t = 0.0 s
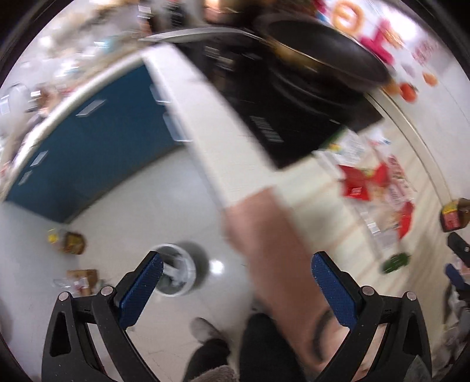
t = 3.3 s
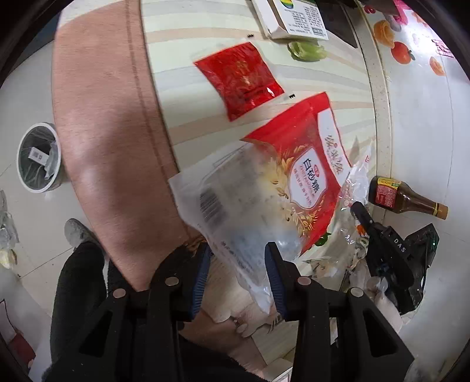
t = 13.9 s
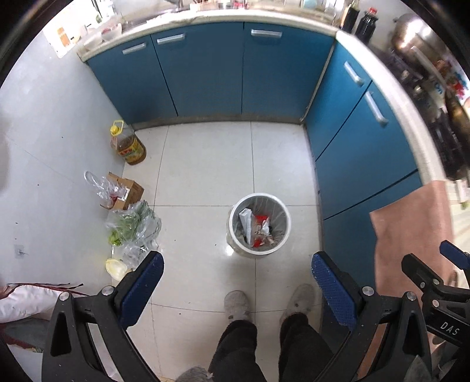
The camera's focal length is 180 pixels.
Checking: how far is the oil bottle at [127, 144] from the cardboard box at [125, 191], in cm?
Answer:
29.4
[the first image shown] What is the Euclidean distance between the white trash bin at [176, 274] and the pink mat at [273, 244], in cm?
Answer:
75.8
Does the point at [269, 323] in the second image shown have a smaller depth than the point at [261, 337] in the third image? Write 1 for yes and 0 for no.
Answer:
1
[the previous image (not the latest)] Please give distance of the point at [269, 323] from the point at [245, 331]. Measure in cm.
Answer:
6.0
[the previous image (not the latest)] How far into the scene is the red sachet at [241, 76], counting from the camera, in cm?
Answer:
12.5
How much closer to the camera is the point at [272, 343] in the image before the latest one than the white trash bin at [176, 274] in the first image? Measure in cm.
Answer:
51.5
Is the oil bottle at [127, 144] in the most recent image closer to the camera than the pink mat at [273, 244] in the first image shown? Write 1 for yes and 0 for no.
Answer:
0
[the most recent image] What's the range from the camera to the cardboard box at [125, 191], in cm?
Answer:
86.9
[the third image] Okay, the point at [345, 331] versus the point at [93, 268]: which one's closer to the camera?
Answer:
point at [345, 331]
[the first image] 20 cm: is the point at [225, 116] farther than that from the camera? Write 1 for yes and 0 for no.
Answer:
1
